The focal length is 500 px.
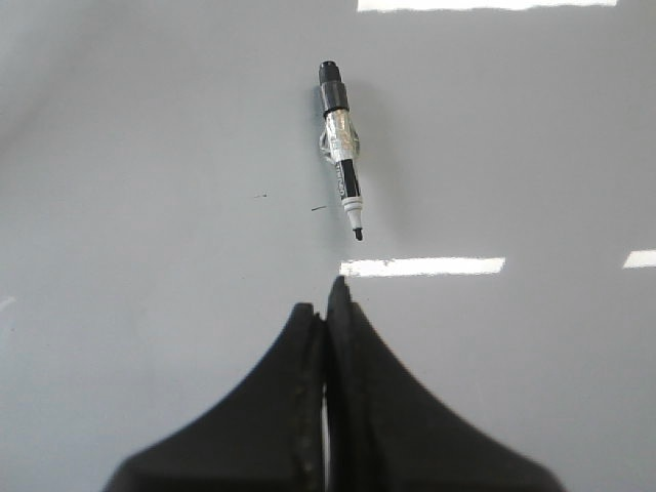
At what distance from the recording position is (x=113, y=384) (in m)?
0.354

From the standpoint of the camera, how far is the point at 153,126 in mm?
386

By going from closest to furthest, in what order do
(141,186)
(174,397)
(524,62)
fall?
(174,397) → (141,186) → (524,62)

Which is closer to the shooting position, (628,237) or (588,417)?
(588,417)

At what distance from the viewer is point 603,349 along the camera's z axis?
0.368 meters

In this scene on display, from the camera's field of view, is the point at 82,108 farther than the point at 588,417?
Yes

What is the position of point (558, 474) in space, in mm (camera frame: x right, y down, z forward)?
(160, 175, 353)

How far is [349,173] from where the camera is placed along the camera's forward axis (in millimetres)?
356

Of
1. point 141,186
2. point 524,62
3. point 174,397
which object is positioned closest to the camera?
point 174,397

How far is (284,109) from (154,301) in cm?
17.5

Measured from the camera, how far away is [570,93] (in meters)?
0.405

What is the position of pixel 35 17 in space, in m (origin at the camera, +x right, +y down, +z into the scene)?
(-0.231, -0.161, 0.398)

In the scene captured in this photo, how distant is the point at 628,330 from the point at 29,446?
16.99 inches

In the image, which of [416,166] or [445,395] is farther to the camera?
[416,166]

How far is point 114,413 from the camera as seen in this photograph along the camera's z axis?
0.350 meters

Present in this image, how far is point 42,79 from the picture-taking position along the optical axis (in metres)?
0.390

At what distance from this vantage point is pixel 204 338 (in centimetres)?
36.1

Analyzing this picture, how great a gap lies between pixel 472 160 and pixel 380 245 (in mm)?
99

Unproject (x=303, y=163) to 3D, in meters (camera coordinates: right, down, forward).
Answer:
(-0.019, -0.046, 0.386)

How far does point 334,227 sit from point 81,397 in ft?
0.700

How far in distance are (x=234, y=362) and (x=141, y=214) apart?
5.05 inches

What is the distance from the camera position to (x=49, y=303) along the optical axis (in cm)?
36.1
